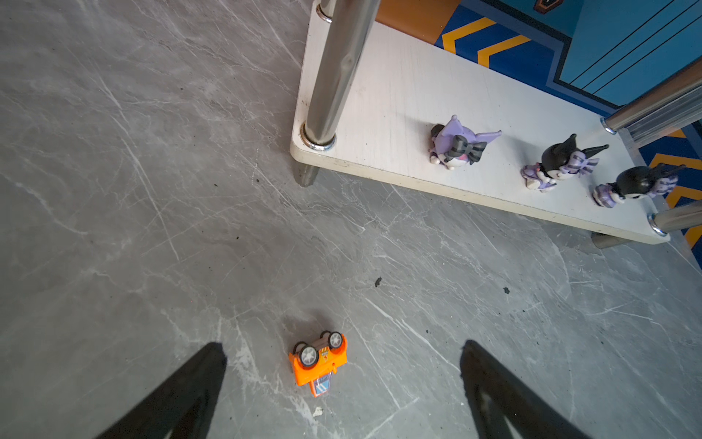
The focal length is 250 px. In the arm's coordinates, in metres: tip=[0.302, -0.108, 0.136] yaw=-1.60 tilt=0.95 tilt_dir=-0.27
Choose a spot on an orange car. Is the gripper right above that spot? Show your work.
Orange car: at (319, 359)
Going straight down, the gripper lands at: (295, 348)
Error right in the picture ~ 0.017 m
Error up in the picture ~ -0.007 m
Picture right, in the arm's axes = (cos(yaw), sin(yaw)) = (cos(-1.60), sin(-1.60)) = (-0.029, -1.000)
Picture up, in the arm's axes = (-sin(yaw), cos(yaw)) = (1.000, -0.029)
Move = error right * picture right + error up * picture up = 0.017 * (-0.029, -1.000) + (-0.007) * (1.000, -0.029) = (-0.007, -0.017) m
New position = tip + move = (0.302, -0.108) + (-0.007, -0.017) = (0.295, -0.125) m
Length of the move = sqrt((-0.007)**2 + (-0.017)**2) = 0.018 m
Lined up (within 0.02 m)? 0.018 < 0.02, so yes
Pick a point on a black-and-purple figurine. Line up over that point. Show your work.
Black-and-purple figurine: at (558, 161)
Going straight down, the gripper lands at: (295, 348)
Error right in the picture ~ 0.228 m
Error up in the picture ~ 0.150 m
Picture right, in the arm's axes = (cos(yaw), sin(yaw)) = (cos(-1.60), sin(-1.60)) = (-0.029, -1.000)
Picture up, in the arm's axes = (-sin(yaw), cos(yaw)) = (1.000, -0.029)
Move = error right * picture right + error up * picture up = 0.228 * (-0.029, -1.000) + 0.150 * (1.000, -0.029) = (0.143, -0.232) m
New position = tip + move = (0.302, -0.108) + (0.143, -0.232) = (0.445, -0.340) m
Length of the move = sqrt(0.143**2 + (-0.232)**2) = 0.273 m
Lined up before the move (within 0.02 m)? 0.273 >= 0.02, so no
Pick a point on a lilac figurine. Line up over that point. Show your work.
Lilac figurine: at (455, 146)
Going straight down, the gripper lands at: (295, 348)
Error right in the picture ~ 0.105 m
Error up in the picture ~ 0.137 m
Picture right, in the arm's axes = (cos(yaw), sin(yaw)) = (cos(-1.60), sin(-1.60)) = (-0.029, -1.000)
Picture up, in the arm's axes = (-sin(yaw), cos(yaw)) = (1.000, -0.029)
Move = error right * picture right + error up * picture up = 0.105 * (-0.029, -1.000) + 0.137 * (1.000, -0.029) = (0.134, -0.109) m
New position = tip + move = (0.302, -0.108) + (0.134, -0.109) = (0.436, -0.217) m
Length of the move = sqrt(0.134**2 + (-0.109)**2) = 0.173 m
Lined up before the move (within 0.02 m)? 0.173 >= 0.02, so no
